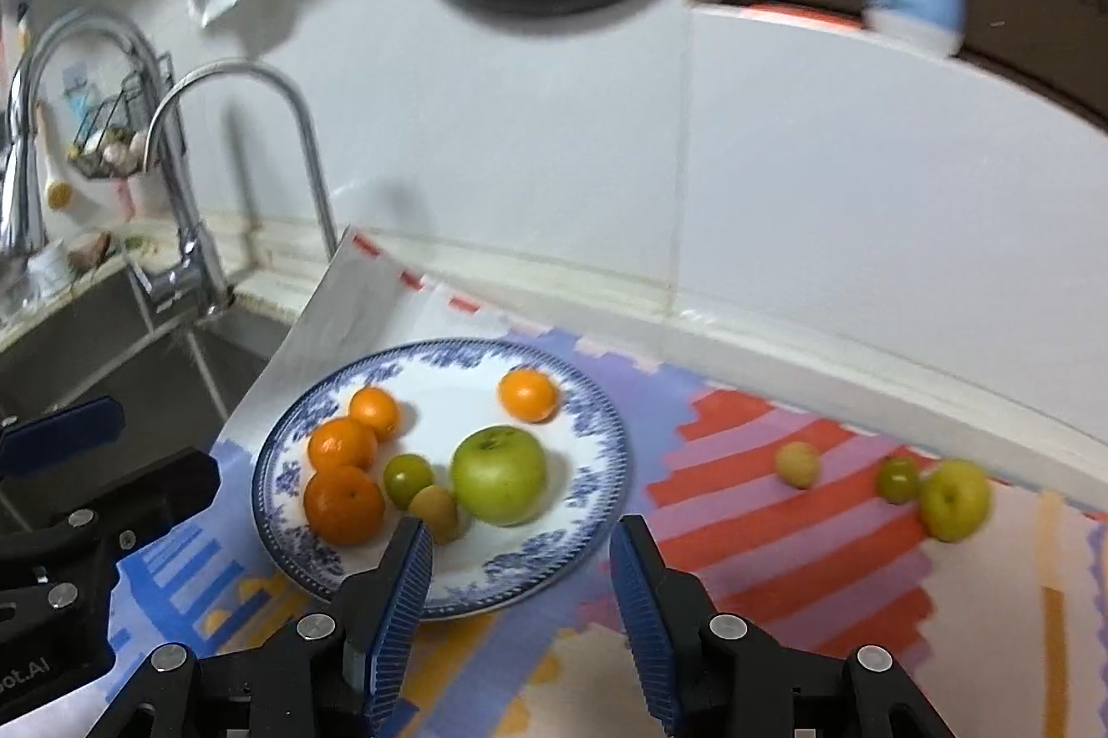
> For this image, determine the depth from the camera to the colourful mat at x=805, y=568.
roughly 22.3 centimetres
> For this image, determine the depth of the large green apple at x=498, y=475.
roughly 23.5 centimetres
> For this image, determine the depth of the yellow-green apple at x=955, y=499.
roughly 20.0 centimetres
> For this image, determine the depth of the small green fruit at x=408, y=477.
roughly 25.9 centimetres
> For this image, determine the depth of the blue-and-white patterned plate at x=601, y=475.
roughly 27.0 centimetres
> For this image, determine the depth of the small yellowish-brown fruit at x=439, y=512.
roughly 24.1 centimetres
